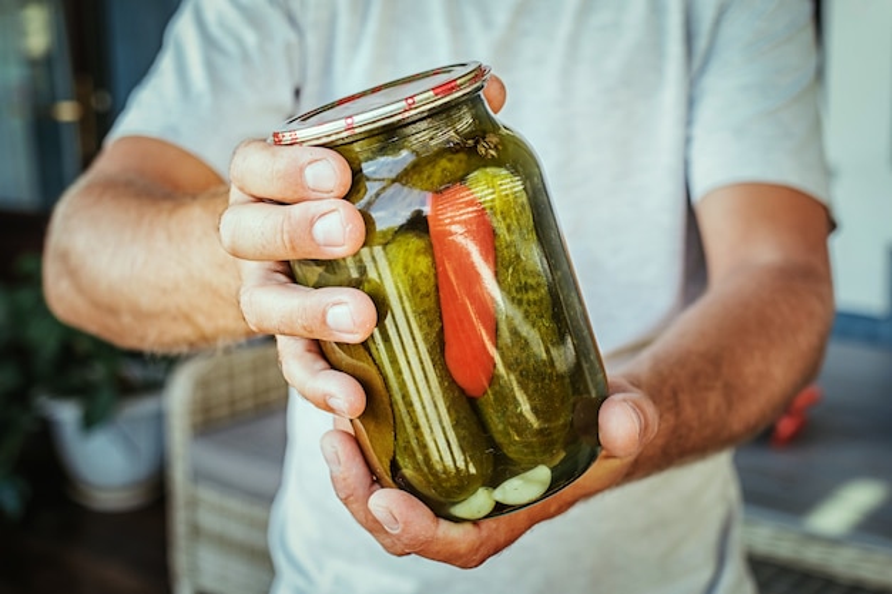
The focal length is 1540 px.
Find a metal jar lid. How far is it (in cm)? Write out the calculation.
Location: (382, 104)
Endpoints: (271, 138), (488, 70)
Span in the image = √((488 − 271)² + (138 − 70)²) = 227 px
Physical span ≈ 8.3 cm
Distance = focal length × physical span ÷ span in the image = 1540 × 8.3 ÷ 227 = 56.3 cm
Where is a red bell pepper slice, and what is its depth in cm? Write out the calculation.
Location: (465, 284)
Endpoints: (456, 184), (476, 395)
Span in the image = √((476 − 456)² + (395 − 184)²) = 212 px
Physical span ≈ 7.9 cm
Distance = focal length × physical span ÷ span in the image = 1540 × 7.9 ÷ 212 = 57.4 cm
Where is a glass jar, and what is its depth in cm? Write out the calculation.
Location: (456, 298)
Endpoints: (401, 80), (512, 507)
Span in the image = √((512 − 401)² + (507 − 80)²) = 441 px
Physical span ≈ 16.7 cm
Distance = focal length × physical span ÷ span in the image = 1540 × 16.7 ÷ 441 = 58.3 cm
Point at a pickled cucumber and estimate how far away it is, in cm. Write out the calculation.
Location: (523, 332)
Endpoints: (506, 170), (537, 463)
Span in the image = √((537 − 506)² + (463 − 170)²) = 295 px
Physical span ≈ 11.3 cm
Distance = focal length × physical span ÷ span in the image = 1540 × 11.3 ÷ 295 = 59.0 cm
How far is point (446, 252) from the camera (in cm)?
57.1
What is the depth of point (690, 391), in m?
0.722
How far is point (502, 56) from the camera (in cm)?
83.7
